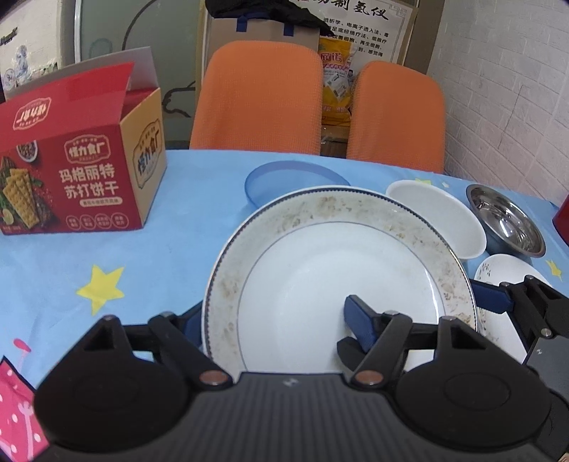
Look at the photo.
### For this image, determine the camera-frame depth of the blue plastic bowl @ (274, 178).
0.264 m

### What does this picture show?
A dark gripper holds a white, speckle-rimmed dish over a table covered with a light blue cloth, with a red box and several bowls nearby.

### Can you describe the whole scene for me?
A black gripper holds a white dish with a speckled rim above a table with a light blue cloth decorated with yellow stars. A red box with food pictures stands on the left, while blue, white and metal bowls sit toward the back and right. Behind the table are two orange chair backs, a cardboard box and a white brick wall.

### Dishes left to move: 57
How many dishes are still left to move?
There are 57 dishes left to move.

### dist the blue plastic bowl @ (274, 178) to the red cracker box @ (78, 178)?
0.192 m

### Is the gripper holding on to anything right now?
Yes, its dark fingers appear to be gripping a white dish with a speckled rim.

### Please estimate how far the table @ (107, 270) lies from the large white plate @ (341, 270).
0.192 m

